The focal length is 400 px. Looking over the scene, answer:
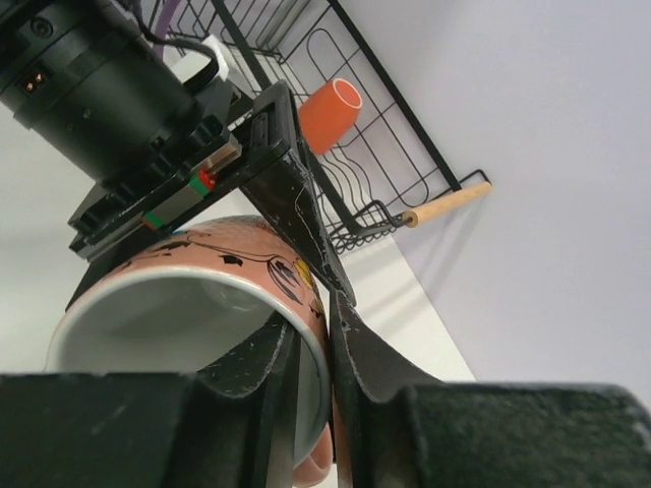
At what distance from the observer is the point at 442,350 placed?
0.653 m

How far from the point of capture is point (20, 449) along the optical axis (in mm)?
30

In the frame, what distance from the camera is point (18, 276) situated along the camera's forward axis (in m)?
0.326

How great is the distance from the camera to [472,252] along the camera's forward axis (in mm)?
634

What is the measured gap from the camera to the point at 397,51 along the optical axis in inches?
25.52

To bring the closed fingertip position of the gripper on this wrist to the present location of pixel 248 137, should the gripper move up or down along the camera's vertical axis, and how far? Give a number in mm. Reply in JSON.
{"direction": "up", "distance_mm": 64}

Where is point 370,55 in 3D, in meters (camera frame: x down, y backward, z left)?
(-0.324, -0.670, -0.077)

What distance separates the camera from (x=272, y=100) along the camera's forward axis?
0.610 ft

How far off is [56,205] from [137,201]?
291mm

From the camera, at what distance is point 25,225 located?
347 mm

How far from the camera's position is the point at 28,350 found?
1.004 ft

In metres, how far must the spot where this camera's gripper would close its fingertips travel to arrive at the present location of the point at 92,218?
0.092

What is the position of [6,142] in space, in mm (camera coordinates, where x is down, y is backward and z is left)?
(-98, -370, 299)

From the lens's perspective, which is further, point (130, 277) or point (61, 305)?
point (61, 305)

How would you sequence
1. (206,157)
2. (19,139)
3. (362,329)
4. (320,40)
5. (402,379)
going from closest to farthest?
(402,379) → (362,329) → (206,157) → (19,139) → (320,40)

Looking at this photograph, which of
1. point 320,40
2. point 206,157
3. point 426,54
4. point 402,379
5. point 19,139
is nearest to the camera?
point 402,379

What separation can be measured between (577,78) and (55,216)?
617 millimetres

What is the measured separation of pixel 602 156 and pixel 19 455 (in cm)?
61.8

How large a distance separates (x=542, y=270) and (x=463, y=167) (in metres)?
0.193

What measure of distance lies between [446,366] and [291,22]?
0.670m

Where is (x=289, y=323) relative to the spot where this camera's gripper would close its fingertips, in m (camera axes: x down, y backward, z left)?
(0.001, 0.039, 0.006)

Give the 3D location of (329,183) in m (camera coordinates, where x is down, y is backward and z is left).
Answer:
(-0.064, -0.402, -0.004)

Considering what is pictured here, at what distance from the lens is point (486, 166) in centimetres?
59.6

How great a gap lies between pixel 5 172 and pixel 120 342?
0.322 m

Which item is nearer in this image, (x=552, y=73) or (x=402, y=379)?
(x=402, y=379)

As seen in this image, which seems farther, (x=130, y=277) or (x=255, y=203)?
(x=255, y=203)

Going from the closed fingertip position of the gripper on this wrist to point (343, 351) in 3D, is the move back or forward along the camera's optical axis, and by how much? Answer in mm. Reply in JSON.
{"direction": "back", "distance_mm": 57}
